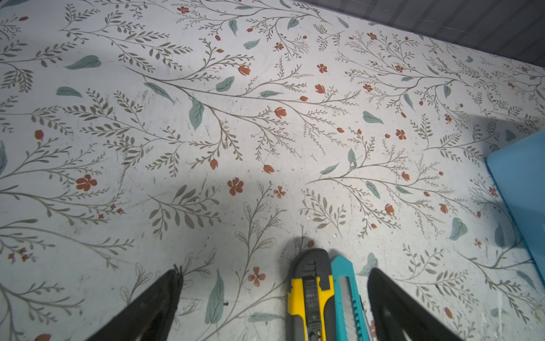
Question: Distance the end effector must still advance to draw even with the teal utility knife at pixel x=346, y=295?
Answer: 4.6 cm

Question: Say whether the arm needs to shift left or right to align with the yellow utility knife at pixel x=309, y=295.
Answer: Right

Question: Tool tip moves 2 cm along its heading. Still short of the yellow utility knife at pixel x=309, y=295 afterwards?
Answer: Yes

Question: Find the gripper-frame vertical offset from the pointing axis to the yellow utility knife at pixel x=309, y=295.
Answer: Down by 6.6 cm

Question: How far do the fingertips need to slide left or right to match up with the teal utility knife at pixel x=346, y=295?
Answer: Right by 6.8 cm

